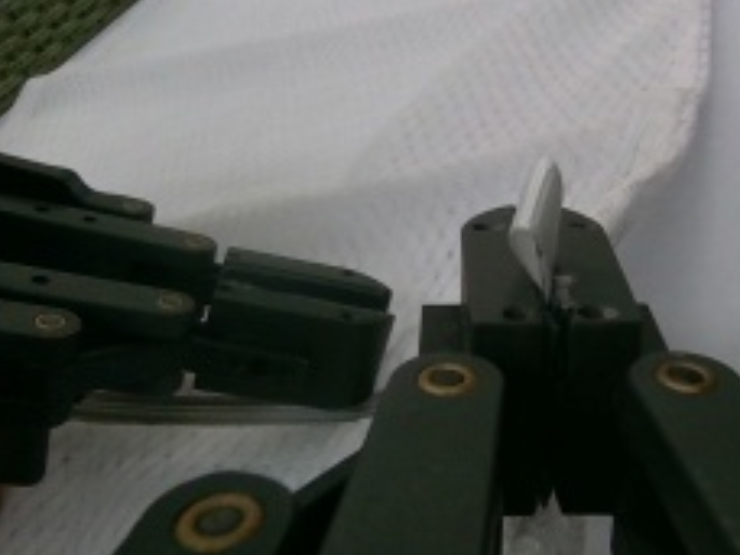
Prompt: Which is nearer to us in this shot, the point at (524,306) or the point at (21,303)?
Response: point at (524,306)

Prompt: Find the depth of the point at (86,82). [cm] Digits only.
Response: 41.2

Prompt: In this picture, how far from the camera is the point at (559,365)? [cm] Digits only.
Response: 7.9

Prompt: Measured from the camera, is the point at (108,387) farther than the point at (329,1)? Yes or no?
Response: no

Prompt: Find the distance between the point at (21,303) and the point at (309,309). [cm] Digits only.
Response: 5.4

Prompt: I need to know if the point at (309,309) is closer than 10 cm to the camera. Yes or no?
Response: no

